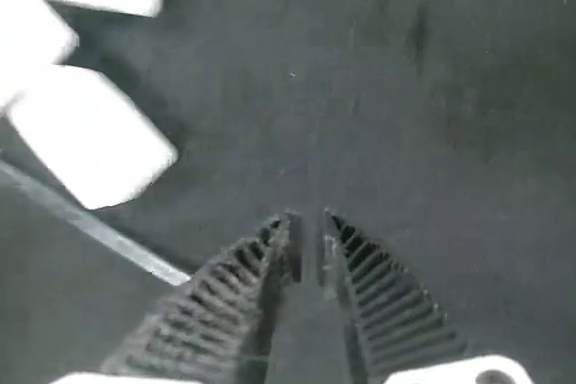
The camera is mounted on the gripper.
is the white outlet block at [80, 125] over 3 centimeters wide
yes
